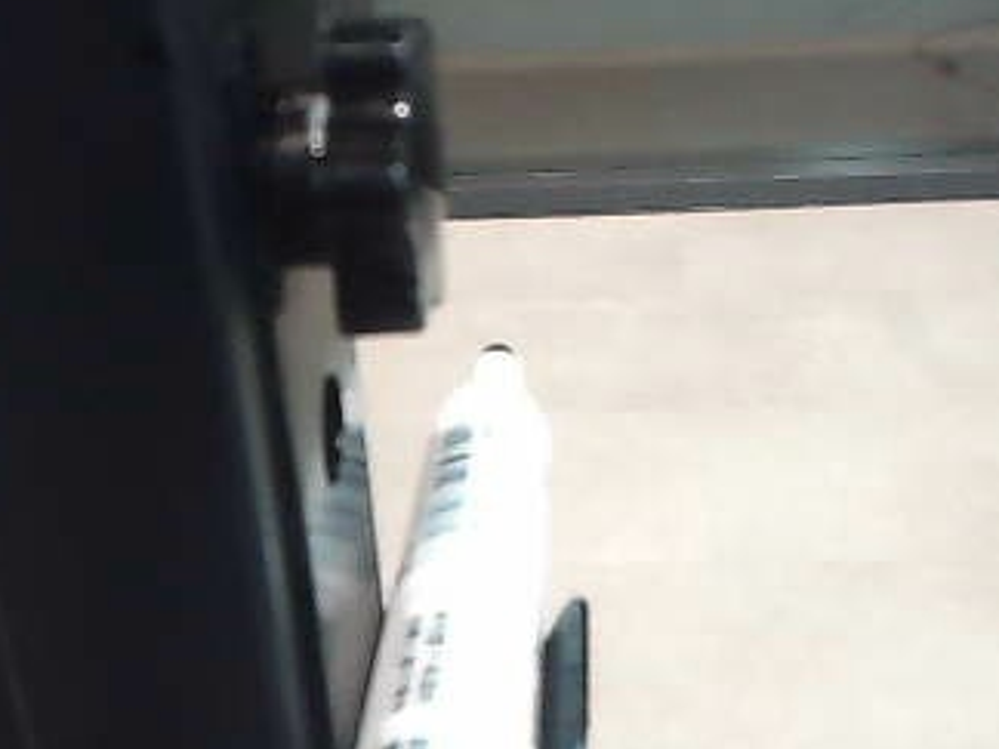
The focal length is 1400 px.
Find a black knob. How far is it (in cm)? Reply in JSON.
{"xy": [353, 137], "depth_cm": 9.2}
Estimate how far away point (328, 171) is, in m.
0.09
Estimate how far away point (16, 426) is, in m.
0.09
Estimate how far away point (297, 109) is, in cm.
9.2
